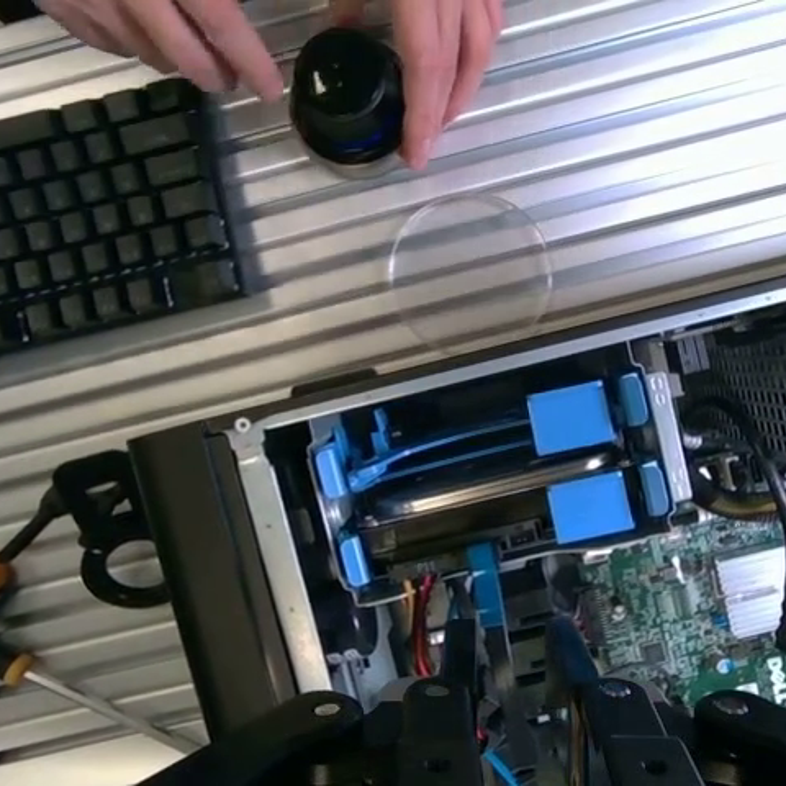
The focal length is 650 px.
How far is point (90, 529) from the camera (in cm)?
34.7
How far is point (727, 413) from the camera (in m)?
0.290
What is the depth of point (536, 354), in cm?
20.1
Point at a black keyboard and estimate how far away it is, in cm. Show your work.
Pixel: (85, 221)
Edge pixels: (45, 112), (97, 329)
Span in pixels = sqrt((97 - 45)**2 + (329 - 112)**2) = 223 px
Actual span ~ 11.9 cm
Depth = focal length * actual span / span in pixels = 650 * 11.9 / 223 = 34.7 cm
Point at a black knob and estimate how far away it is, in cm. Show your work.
Pixel: (347, 102)
Edge pixels: (292, 96), (402, 96)
Span in pixels = 402 - 292 = 110 px
Actual span ~ 5.5 cm
Depth = focal length * actual span / span in pixels = 650 * 5.5 / 110 = 32.5 cm
